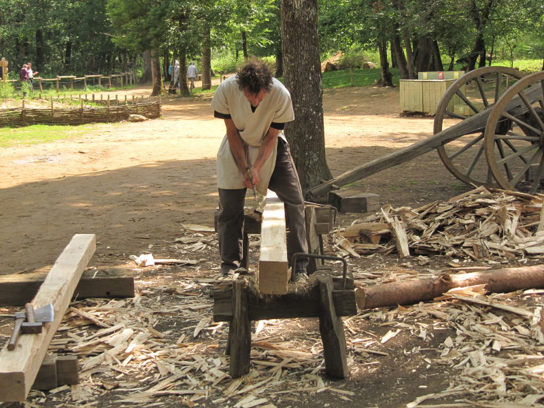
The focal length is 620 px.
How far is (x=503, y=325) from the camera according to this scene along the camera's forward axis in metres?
4.02

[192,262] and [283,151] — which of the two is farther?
[192,262]

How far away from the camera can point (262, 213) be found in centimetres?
470

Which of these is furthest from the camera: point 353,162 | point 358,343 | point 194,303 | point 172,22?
point 172,22

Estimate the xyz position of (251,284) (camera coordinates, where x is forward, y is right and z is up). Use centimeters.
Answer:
(342, -11, -45)

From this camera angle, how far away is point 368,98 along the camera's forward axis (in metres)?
25.0

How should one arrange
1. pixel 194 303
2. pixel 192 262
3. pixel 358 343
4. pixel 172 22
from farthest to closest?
pixel 172 22 → pixel 192 262 → pixel 194 303 → pixel 358 343

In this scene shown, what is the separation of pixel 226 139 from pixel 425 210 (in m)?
2.83

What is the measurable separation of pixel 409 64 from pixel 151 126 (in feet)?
35.4

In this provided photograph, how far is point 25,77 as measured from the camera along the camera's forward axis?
34062mm

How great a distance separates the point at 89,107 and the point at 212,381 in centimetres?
1826

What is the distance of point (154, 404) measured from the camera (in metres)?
3.26

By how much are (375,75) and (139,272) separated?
2827 cm

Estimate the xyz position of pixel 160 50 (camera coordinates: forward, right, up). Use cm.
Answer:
(2961, -536, 735)

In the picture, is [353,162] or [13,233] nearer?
[13,233]

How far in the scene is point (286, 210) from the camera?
14.5ft

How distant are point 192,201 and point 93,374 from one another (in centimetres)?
509

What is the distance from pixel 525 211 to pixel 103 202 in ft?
17.9

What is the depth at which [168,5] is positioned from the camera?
29.5 metres

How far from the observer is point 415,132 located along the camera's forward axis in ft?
50.5

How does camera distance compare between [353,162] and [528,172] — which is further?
[353,162]

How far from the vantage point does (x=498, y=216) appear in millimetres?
6000

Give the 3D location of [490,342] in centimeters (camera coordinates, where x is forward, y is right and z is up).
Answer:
(381, 135, -85)
